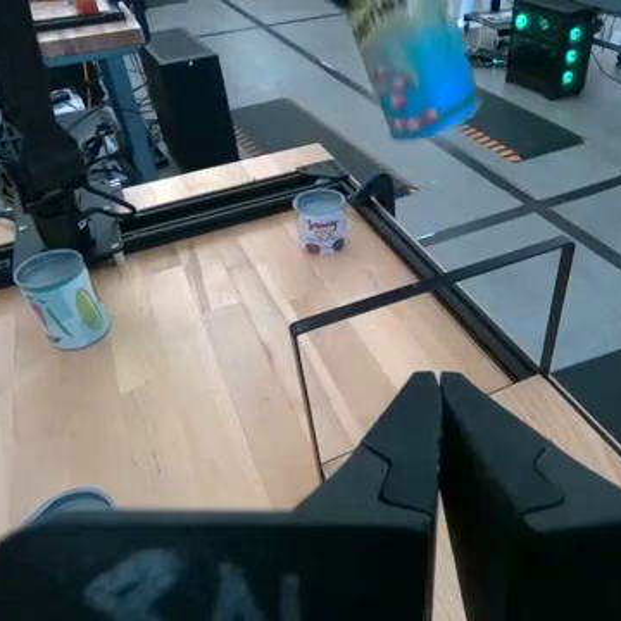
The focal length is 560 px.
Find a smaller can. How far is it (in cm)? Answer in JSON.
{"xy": [319, 204], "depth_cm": 69.7}
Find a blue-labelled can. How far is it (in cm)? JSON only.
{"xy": [404, 28], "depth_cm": 33.8}
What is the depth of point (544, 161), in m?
2.78
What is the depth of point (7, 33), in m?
0.51
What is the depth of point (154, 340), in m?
0.59
